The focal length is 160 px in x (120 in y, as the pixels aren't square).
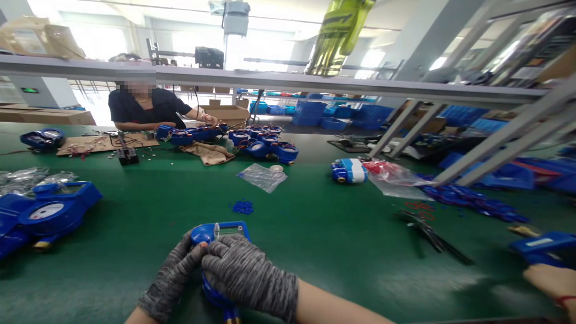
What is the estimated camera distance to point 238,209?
0.491m

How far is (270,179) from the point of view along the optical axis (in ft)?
2.187

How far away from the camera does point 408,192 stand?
0.922m

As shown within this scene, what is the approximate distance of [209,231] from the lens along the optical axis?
0.284 metres

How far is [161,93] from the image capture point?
89.9 centimetres

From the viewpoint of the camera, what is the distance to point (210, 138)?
0.980 metres

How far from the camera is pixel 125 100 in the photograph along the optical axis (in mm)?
783

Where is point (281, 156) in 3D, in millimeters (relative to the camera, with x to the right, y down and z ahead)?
(-36, -37, 832)

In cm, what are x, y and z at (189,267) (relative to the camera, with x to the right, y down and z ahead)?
(-14.9, 22.1, 22.5)

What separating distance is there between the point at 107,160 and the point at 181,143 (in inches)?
14.47

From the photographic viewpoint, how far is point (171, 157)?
0.682m

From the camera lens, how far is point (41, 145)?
17.90 inches

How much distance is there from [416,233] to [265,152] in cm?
61.0

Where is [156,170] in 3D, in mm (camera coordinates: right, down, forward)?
(-558, 50, 575)
